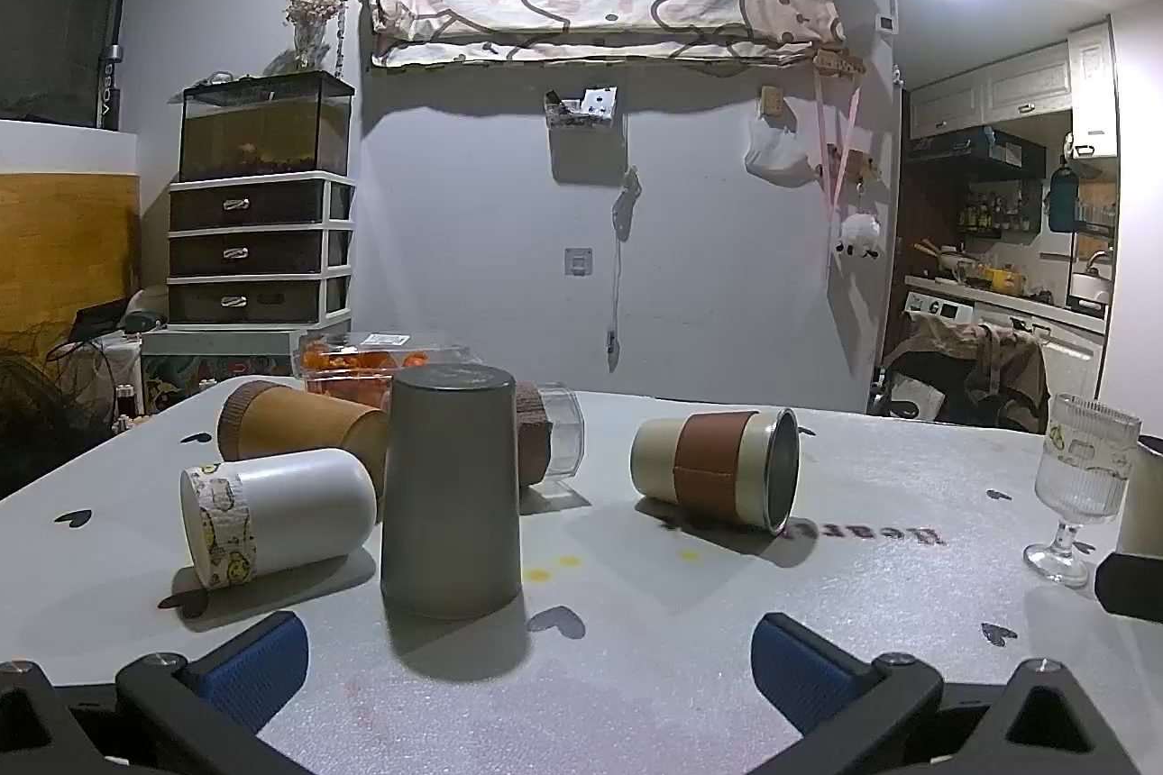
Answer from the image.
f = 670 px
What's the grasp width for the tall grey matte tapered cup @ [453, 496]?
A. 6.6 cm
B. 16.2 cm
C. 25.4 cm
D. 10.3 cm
A
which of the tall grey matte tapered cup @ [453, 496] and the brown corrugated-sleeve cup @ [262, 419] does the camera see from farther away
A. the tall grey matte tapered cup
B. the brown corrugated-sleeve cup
B
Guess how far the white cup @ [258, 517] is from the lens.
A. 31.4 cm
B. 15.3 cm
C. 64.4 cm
A
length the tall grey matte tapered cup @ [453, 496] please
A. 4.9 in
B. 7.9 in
A
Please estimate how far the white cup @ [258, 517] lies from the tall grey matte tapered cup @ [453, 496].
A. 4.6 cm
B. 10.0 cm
B
